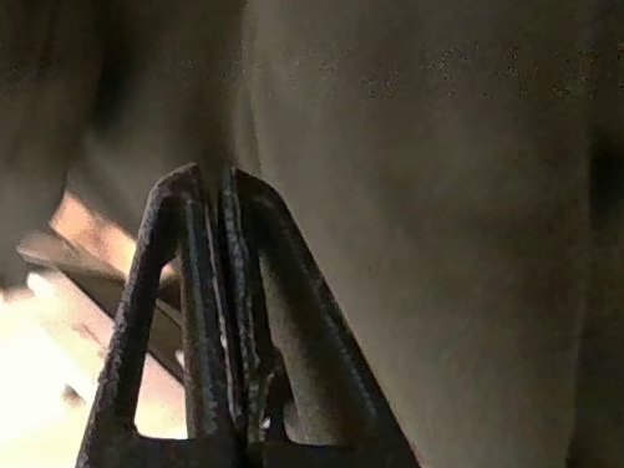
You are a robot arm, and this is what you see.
what depth is the garment at (400, 71) at
A) 43 mm B) 74 mm C) 25 mm D) 127 mm
-> D
How far from the camera would you say the surface at (214, 128) is?
A) 199 mm B) 134 mm
-> A
Estimate how far from the lens the surface at (515, 237) is.
A) 128 mm B) 65 mm
-> A
The surface at (502, 390) and the surface at (576, 69): which of them is farther from the lens?
A) the surface at (576, 69) B) the surface at (502, 390)
-> B
Where along the depth axis is the surface at (553, 116), counting from the camera?
A) 353 mm B) 206 mm C) 120 mm
-> C
Tell me how far into the scene the surface at (370, 209) sits, measured from the camera.
A) 139 mm B) 74 mm
-> A
